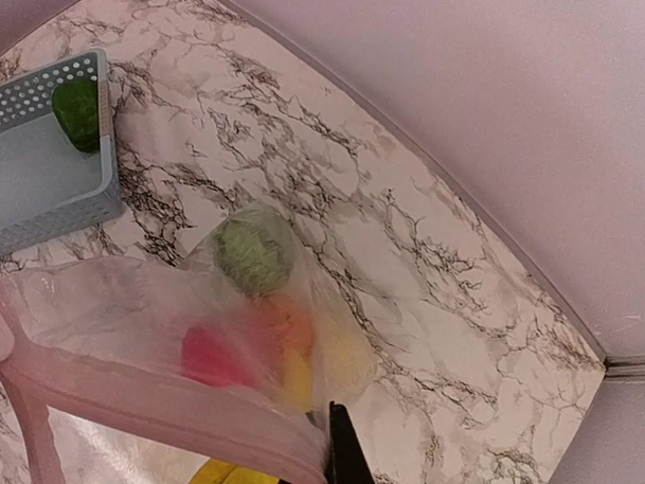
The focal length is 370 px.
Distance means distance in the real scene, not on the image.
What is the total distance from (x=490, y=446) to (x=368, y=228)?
32.5cm

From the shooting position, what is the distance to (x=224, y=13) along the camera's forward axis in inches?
19.54

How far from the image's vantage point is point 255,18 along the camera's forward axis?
503 mm

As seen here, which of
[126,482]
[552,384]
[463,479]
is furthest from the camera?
[552,384]

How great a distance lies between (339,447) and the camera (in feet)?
0.237

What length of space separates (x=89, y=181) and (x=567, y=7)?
540 mm

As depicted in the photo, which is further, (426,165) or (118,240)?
(426,165)

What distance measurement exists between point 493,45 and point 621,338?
469mm

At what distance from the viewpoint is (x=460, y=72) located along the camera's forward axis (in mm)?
368

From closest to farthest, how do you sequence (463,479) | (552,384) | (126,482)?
(126,482) < (463,479) < (552,384)

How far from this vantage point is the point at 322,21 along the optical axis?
0.449 metres

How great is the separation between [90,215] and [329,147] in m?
0.299

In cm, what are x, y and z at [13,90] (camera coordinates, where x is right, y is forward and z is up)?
(-39.5, 32.0, 19.4)

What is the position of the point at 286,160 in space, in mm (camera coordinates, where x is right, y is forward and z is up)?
(-44, 437, 100)

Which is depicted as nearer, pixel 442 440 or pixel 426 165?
pixel 442 440

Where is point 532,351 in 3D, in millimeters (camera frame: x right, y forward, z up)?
(289, 431, -150)

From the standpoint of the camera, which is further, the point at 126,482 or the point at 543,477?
the point at 543,477

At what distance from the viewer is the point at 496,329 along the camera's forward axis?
429mm

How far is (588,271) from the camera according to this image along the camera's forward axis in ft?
1.346

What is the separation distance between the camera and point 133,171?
39.5 centimetres

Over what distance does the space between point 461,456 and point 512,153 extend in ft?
1.230

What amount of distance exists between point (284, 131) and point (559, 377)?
518 mm

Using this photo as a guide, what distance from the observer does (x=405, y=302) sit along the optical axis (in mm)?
415
